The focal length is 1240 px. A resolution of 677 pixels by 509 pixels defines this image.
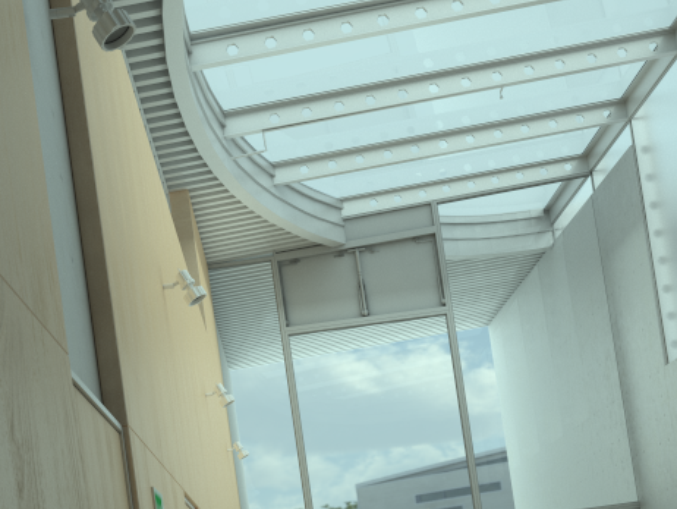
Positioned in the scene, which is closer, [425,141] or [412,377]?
[425,141]

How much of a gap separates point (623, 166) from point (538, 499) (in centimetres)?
385

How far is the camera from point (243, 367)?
48.8 feet

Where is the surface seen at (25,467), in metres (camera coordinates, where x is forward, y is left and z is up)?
(2.18, 0.55, -0.37)

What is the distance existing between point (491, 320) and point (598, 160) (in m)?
2.22

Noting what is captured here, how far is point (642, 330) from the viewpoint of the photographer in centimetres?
1398

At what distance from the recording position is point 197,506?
6.67 metres

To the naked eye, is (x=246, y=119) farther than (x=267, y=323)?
No

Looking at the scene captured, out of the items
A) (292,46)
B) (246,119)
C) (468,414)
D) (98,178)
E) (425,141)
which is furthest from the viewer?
(468,414)

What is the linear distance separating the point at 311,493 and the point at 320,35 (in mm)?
5982

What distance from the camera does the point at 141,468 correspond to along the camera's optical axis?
13.4 feet

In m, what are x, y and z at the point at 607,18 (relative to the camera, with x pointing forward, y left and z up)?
(11.85, -2.38, 2.01)

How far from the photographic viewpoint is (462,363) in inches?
590

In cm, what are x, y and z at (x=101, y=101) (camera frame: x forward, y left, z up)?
(480, 86, 53)

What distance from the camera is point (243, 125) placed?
12041 millimetres

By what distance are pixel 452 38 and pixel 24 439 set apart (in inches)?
381

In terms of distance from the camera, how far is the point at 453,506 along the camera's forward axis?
14.5m

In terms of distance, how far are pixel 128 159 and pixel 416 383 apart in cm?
964

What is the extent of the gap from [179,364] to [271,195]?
263 inches

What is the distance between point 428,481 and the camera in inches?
573

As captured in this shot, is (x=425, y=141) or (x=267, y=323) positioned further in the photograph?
(x=267, y=323)

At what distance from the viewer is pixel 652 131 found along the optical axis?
13.3 m

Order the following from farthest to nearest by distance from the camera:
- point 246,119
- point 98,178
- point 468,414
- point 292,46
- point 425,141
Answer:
point 468,414, point 425,141, point 246,119, point 292,46, point 98,178
